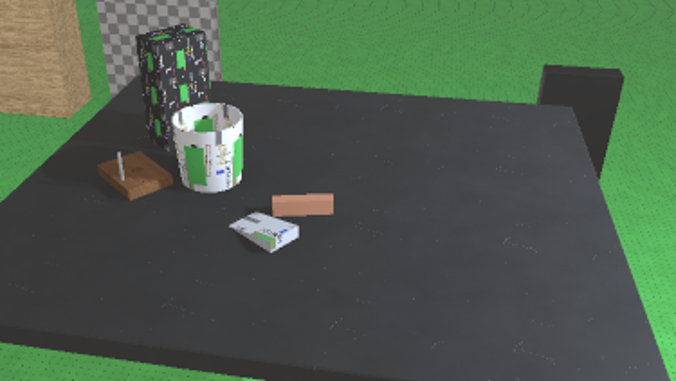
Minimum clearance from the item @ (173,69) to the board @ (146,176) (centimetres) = 4.5
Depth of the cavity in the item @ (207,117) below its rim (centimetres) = 9.4
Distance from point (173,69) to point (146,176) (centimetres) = 16.9
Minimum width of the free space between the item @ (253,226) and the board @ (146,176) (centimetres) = 14.0
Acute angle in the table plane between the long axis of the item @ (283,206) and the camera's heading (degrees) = 83
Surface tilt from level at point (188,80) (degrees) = 90
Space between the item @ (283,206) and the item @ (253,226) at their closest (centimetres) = 0.8
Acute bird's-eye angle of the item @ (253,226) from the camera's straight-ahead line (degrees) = 48
